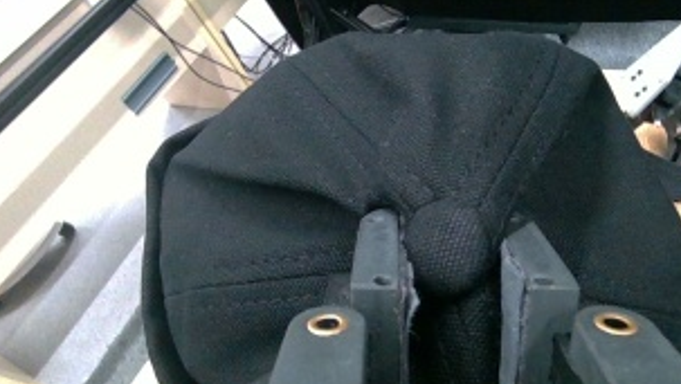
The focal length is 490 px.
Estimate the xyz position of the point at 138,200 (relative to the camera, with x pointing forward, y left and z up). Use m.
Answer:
(1.914, 0.748, -0.037)

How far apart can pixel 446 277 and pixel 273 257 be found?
46mm

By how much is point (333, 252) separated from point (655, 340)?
69mm

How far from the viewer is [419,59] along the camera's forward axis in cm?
15.1

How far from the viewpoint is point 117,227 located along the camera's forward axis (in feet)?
6.102

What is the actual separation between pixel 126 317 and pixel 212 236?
1.590 meters

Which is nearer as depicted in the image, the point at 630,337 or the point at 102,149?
the point at 630,337

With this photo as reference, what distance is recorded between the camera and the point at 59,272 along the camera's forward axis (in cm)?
183.7

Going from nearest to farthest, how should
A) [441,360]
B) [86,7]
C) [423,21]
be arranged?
1. [441,360]
2. [86,7]
3. [423,21]

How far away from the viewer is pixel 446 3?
160.8cm

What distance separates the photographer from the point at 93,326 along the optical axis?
1.591 m

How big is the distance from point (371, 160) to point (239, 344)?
0.054 meters

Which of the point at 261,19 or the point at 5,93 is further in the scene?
the point at 261,19

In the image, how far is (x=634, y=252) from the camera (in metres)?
0.113

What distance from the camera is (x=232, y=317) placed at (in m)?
0.117

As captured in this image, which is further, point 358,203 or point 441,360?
point 358,203

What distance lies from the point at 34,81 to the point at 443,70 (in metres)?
1.123

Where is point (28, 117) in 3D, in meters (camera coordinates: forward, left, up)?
(1.340, 0.788, 0.186)

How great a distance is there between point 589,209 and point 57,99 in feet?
4.999

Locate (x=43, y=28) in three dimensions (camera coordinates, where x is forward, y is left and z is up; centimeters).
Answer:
(138.7, 76.8, 42.6)

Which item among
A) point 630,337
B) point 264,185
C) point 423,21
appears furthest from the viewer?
point 423,21

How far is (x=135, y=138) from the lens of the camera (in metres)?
2.201

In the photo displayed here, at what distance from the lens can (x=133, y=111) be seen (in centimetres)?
157.6
